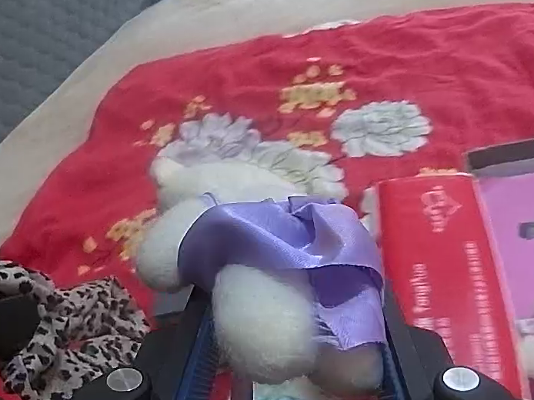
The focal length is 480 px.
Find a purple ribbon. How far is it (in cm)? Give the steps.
Pixel: (317, 238)
Opposite edges: (201, 215), (381, 294)
Size in pixels = sqrt((381 - 201)^2 + (294 - 215)^2) = 197 px
Real size ≈ 4.2 cm
Depth = focal length * real size / size in pixels = 480 * 4.2 / 197 = 10.2 cm
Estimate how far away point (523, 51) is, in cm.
54.5
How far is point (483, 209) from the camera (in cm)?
27.8
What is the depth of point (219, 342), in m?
0.092
